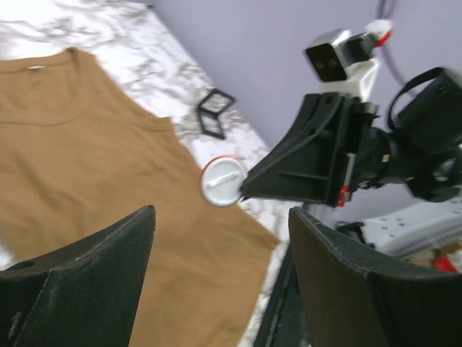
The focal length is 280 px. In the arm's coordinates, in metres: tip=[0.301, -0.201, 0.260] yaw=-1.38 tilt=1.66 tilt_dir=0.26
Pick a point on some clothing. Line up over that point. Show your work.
Clothing: at (82, 151)
Going straight down, the gripper lands at: (71, 329)
Gap right in the picture ≈ -0.073 m (measured parallel to the ground, though from here the point appears right of the landing spot)
Gap up in the picture ≈ 0.213 m
Picture right, in the arm's axes = (cos(yaw), sin(yaw)) = (cos(-1.38), sin(-1.38)) = (0.190, -0.982)
Picture up, in the arm's axes = (-sin(yaw), cos(yaw)) = (0.982, 0.190)
Move = gap right × picture right + gap up × picture up = -0.073 × (0.190, -0.982) + 0.213 × (0.982, 0.190) = (0.195, 0.112) m
Goal = tip + move = (0.301, -0.201) + (0.195, 0.112) = (0.496, -0.089) m
Length of the move = √(0.195² + 0.112²) = 0.225 m
Lined up already (within 0.02 m)? 0.225 ≥ 0.02, so no
